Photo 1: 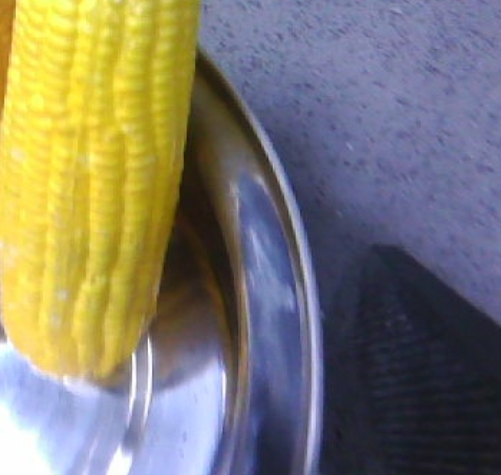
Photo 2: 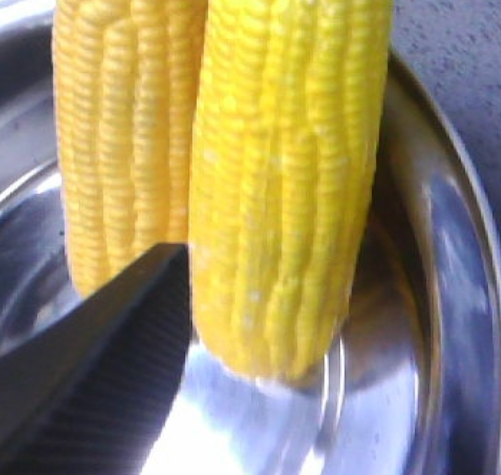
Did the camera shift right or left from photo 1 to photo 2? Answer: left
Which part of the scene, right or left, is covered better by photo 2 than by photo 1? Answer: left
